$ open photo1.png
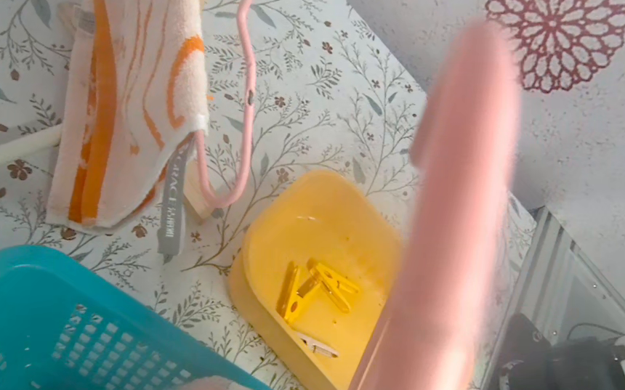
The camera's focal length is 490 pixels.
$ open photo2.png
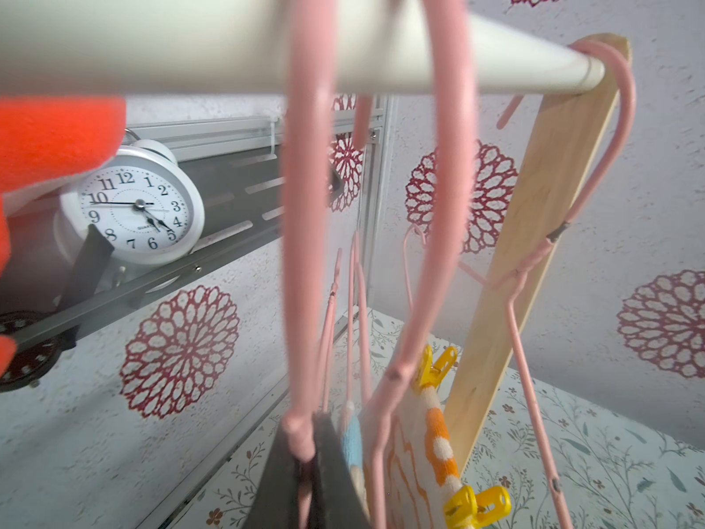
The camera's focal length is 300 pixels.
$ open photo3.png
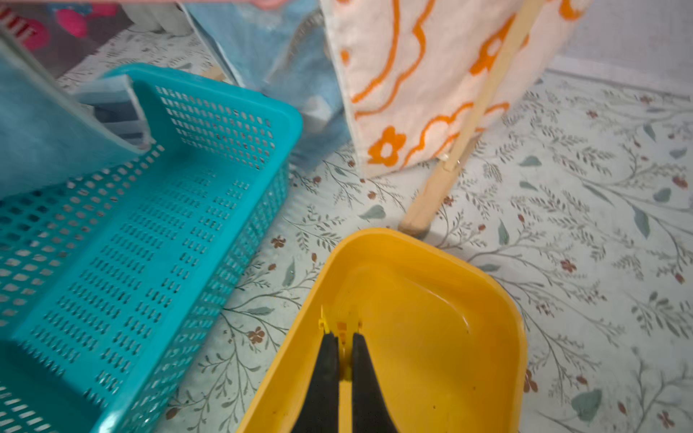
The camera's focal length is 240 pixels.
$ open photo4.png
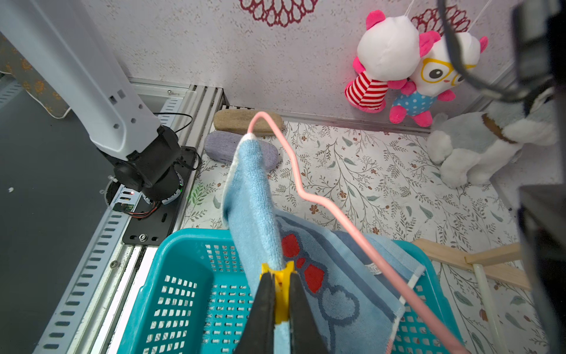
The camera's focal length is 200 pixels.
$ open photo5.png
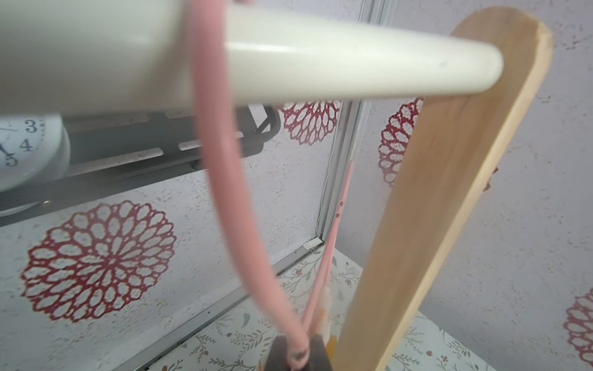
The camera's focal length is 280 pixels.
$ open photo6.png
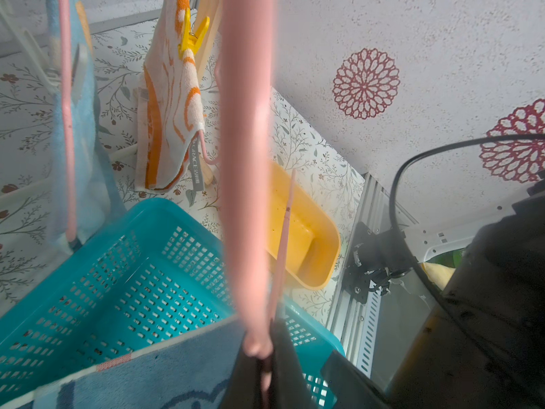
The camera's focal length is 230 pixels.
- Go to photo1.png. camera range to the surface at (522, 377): 50.2 centimetres
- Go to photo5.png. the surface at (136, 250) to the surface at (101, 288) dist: 5.9 centimetres
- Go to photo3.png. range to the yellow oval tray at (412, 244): 21.6 centimetres
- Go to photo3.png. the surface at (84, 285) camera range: 27.6 centimetres
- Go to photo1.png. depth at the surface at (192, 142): 25.1 centimetres
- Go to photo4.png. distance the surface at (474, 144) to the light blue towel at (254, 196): 52.7 centimetres
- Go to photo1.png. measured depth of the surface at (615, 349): 43.6 centimetres
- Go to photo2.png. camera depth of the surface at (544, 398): 57.9 centimetres
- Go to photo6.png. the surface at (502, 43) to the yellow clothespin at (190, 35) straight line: 62.3 centimetres
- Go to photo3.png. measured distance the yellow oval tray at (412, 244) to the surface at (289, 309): 14.5 centimetres
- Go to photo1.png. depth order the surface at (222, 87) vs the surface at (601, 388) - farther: The surface at (222, 87)
